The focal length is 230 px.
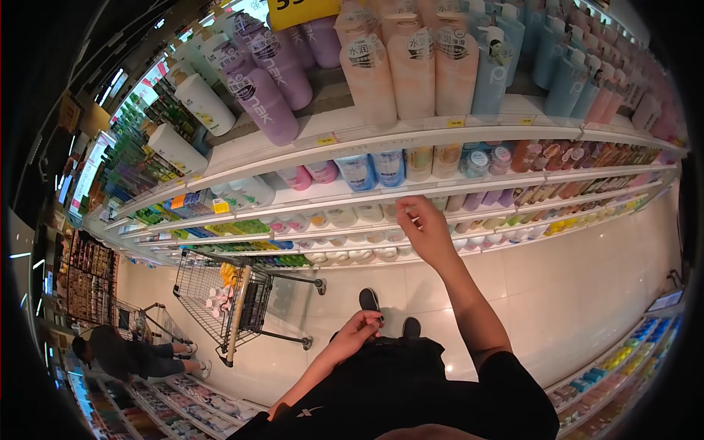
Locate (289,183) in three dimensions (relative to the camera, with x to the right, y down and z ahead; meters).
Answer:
(-0.221, -0.093, 0.747)

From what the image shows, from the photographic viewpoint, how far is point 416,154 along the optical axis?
23.94 inches

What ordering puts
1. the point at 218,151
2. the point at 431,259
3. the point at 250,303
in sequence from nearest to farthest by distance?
the point at 431,259 < the point at 218,151 < the point at 250,303

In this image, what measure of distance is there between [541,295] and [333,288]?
1846 mm

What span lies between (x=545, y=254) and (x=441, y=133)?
1584mm

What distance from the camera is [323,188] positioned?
77.1 centimetres

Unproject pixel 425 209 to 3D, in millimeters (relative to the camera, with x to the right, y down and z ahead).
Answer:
(133, -2, 412)

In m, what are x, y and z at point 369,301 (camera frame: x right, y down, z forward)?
(0.112, 0.688, 1.609)

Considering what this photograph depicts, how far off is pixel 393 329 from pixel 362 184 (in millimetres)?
1329

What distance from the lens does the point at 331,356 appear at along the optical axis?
414 millimetres

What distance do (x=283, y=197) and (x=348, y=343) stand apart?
1.839ft

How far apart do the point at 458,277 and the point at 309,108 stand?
51.7 cm

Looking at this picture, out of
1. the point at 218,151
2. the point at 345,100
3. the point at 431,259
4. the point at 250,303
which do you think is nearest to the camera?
the point at 431,259

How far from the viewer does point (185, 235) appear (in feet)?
4.019

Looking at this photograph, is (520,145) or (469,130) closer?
(469,130)

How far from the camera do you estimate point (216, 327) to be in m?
0.985

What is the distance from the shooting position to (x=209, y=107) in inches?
18.62

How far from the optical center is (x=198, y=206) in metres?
0.778

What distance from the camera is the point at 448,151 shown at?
1.911 ft

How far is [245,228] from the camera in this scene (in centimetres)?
106.1

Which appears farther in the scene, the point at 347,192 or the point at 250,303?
the point at 250,303

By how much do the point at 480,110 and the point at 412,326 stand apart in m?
1.564

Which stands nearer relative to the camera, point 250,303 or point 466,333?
point 466,333
